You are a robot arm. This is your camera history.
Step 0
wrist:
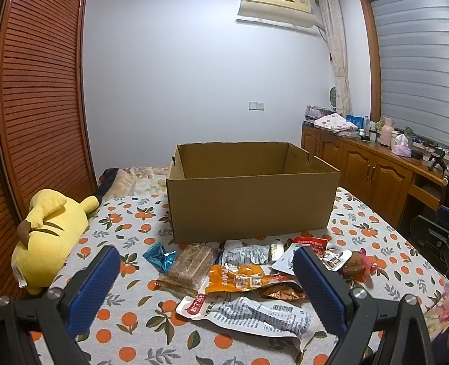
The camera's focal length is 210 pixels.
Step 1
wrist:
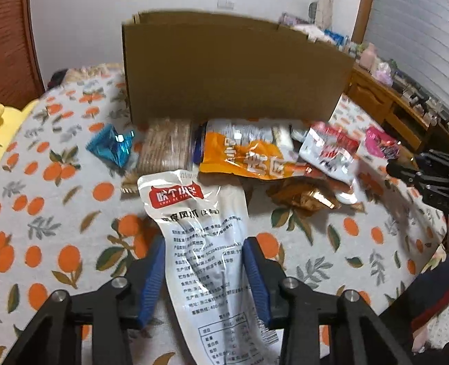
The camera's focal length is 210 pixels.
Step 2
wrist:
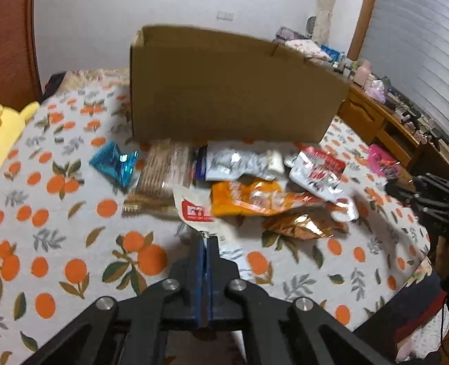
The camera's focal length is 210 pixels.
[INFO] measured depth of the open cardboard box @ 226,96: 23.1 cm
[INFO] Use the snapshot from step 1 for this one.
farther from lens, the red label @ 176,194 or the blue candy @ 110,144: the blue candy
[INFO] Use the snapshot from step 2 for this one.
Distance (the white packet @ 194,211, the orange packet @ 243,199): 6.9 cm
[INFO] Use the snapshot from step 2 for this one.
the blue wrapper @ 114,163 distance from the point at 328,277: 24.0 cm
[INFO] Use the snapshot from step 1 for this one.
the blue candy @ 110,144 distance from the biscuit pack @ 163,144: 5.4 cm
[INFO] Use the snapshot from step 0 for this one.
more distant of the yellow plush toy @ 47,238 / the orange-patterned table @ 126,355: the yellow plush toy
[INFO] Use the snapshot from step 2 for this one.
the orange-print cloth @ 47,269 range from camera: 11.7 cm
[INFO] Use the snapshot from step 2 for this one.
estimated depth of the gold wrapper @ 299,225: 19.3 cm
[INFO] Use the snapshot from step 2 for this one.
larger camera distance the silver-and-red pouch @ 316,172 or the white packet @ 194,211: the silver-and-red pouch
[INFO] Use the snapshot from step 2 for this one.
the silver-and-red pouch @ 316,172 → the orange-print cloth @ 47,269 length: 29.2 cm
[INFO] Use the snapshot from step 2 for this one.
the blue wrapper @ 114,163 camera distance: 19.2 cm
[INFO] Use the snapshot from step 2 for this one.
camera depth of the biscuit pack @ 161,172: 19.0 cm
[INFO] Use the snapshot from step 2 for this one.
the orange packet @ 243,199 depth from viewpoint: 20.0 cm
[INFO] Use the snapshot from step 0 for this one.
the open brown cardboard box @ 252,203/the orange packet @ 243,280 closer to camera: the orange packet
